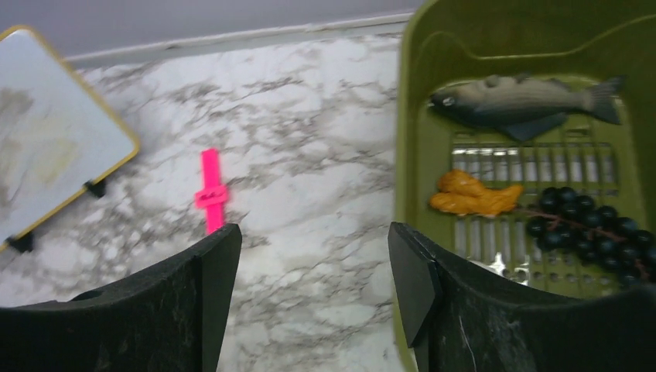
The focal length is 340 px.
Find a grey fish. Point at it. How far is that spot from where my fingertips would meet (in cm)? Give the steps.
Where the fingertips would meet: pixel (315, 229), depth ≈ 14.9 cm
Grey fish: pixel (520, 105), depth ≈ 38.6 cm
Ahead = object depth - fingertip depth = 38.6 - 14.9 = 23.7 cm
Right of the fingertips ≈ 22.7 cm
Down from the fingertips ≈ -11.5 cm
Total distance = √(ahead² + right² + down²) = √(23.7² + 22.7² + (-11.5)²) = 34.8 cm
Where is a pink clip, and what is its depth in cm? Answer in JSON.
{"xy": [213, 195], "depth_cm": 48.2}
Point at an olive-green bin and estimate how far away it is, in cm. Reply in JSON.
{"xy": [579, 42], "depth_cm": 37.1}
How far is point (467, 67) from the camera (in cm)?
41.6
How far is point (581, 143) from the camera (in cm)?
39.3
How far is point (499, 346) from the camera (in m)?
0.058
